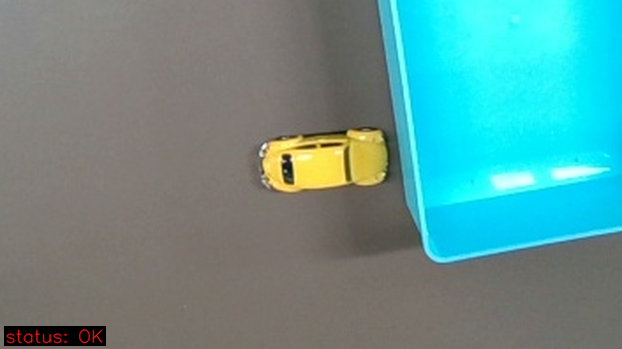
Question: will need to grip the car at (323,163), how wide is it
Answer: 0.046 metres

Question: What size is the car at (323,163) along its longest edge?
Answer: 0.110 metres

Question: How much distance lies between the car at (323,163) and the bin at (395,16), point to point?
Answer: 0.141 metres

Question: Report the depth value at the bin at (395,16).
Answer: 0.500 metres

